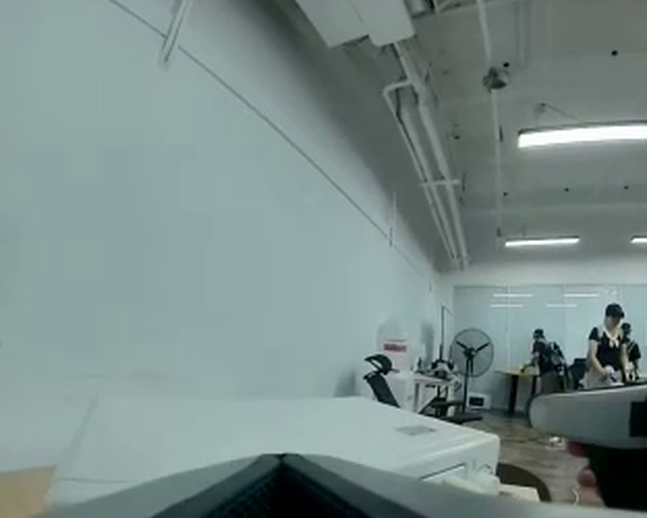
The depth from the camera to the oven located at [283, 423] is 30.1 centimeters.
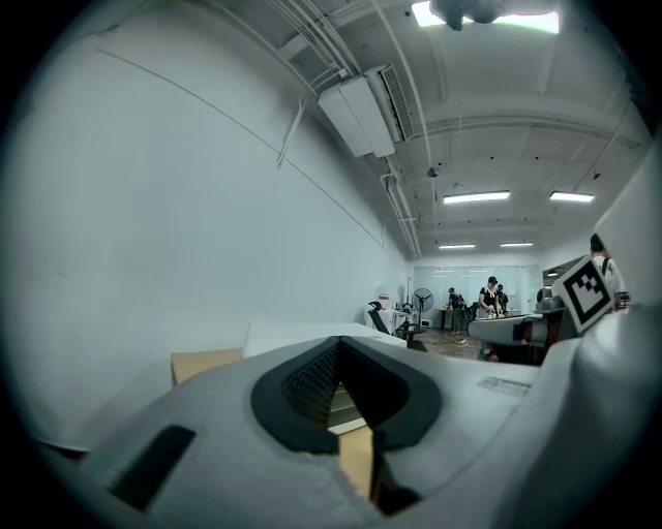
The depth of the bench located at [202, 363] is 49.0 centimeters.
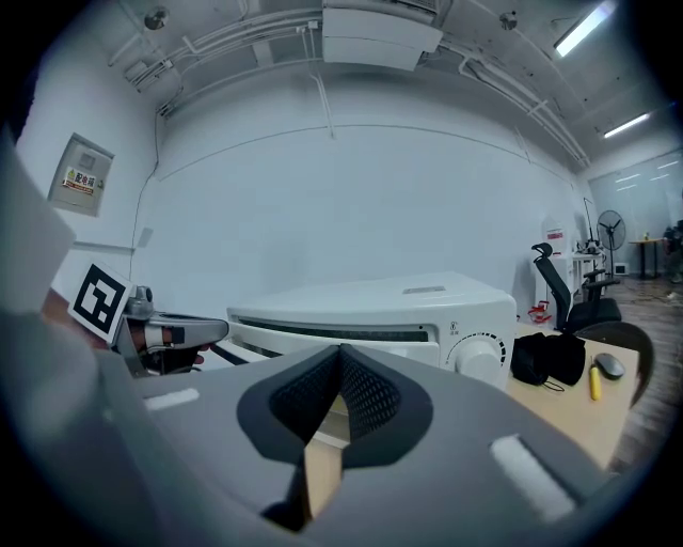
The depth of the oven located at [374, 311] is 14.9 centimeters.
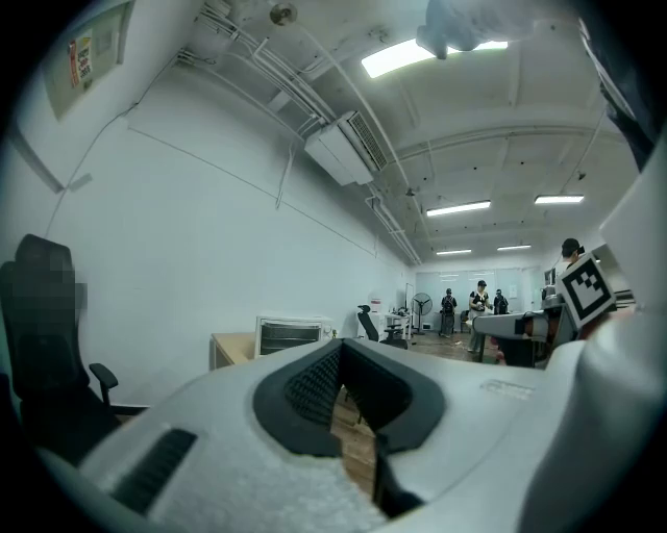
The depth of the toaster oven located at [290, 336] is 78.8 centimeters.
